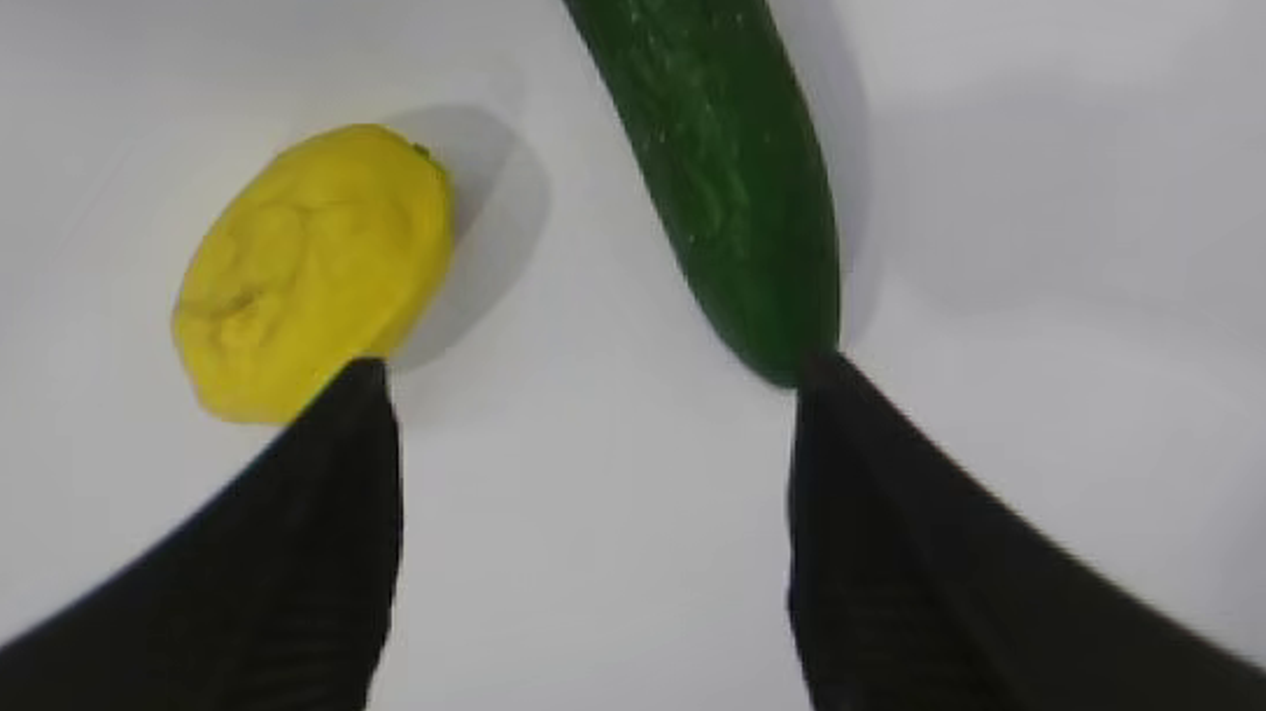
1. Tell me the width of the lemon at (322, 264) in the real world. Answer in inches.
Roughly 1.7 inches
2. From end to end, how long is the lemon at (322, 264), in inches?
Roughly 2.6 inches
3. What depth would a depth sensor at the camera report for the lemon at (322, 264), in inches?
Roughly 9.0 inches
